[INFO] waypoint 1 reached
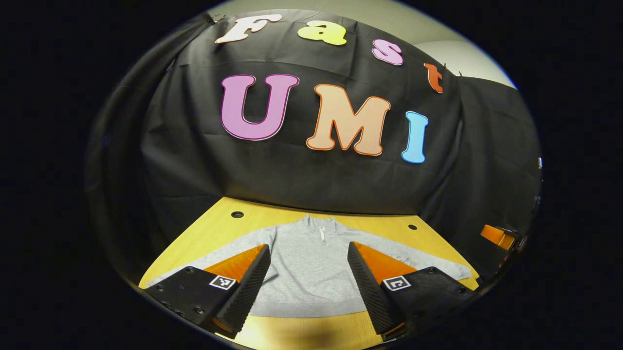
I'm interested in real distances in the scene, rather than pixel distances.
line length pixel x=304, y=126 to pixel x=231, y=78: 15.8 inches
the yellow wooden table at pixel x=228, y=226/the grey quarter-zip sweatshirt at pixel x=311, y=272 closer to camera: the grey quarter-zip sweatshirt
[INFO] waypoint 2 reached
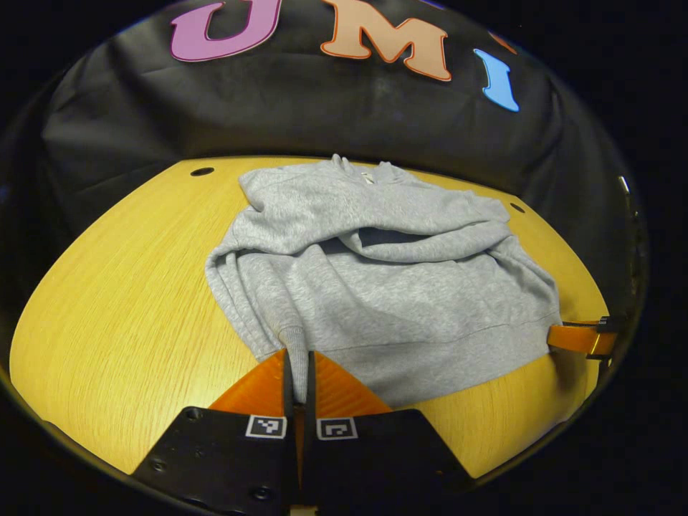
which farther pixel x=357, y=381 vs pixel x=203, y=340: pixel x=203, y=340
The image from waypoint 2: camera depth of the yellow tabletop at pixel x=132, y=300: 5.6 inches
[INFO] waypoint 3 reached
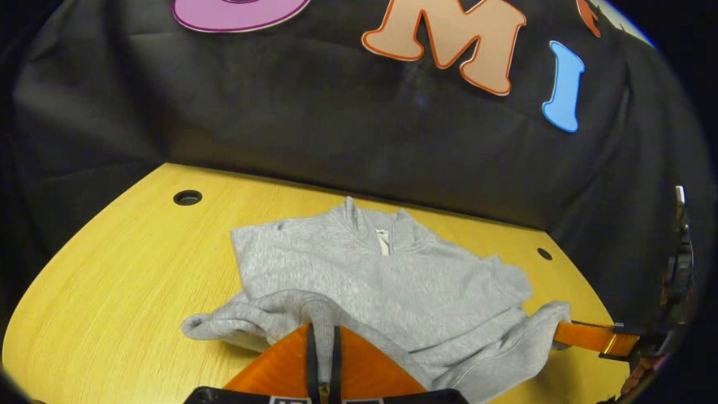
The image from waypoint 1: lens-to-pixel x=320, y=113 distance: 21.3 inches
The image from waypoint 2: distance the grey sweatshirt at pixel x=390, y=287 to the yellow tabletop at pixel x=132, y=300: 9.6 inches
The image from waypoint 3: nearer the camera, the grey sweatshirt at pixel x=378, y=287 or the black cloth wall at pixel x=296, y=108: the grey sweatshirt
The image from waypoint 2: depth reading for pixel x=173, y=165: 16.9 inches
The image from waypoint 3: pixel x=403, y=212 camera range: 18.6 inches
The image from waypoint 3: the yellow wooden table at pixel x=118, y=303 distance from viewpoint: 6.8 inches
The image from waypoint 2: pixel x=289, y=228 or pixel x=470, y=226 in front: pixel x=289, y=228
